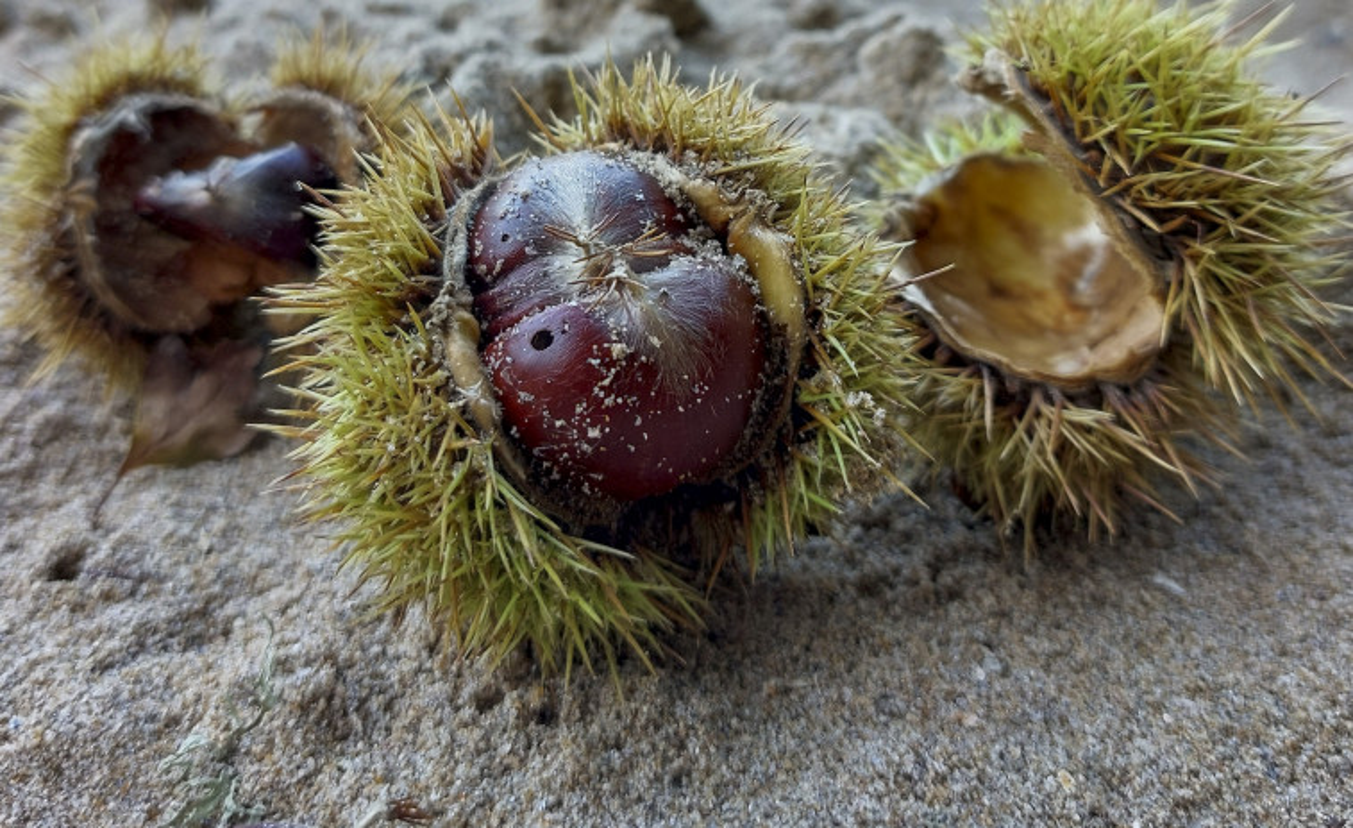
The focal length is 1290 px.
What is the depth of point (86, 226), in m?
0.163
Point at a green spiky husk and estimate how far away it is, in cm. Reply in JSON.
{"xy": [447, 460], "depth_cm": 12.2}
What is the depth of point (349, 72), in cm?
17.3
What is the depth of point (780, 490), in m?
0.136
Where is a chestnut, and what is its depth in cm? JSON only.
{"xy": [592, 367], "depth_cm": 12.4}
